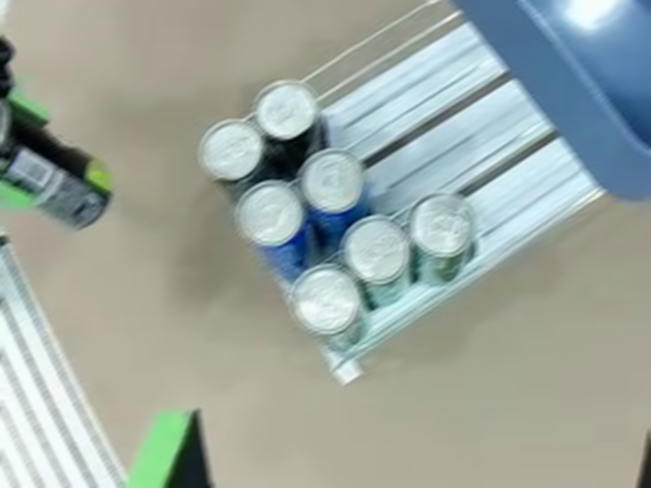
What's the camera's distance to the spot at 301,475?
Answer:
Roughly 71.3 cm from the viewpoint.
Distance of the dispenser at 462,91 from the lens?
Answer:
77.0 cm, roughly.
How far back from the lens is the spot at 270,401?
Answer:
That's 73.2 cm.
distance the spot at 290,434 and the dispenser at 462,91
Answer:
Roughly 36.2 cm in a straight line.
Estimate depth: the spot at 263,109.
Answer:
Around 66.2 cm.
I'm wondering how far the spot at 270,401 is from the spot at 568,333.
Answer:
Approximately 27.7 cm.
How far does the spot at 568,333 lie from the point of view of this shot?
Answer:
I'd say 71.2 cm.
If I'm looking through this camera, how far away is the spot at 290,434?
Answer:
Estimated at 72.3 cm.
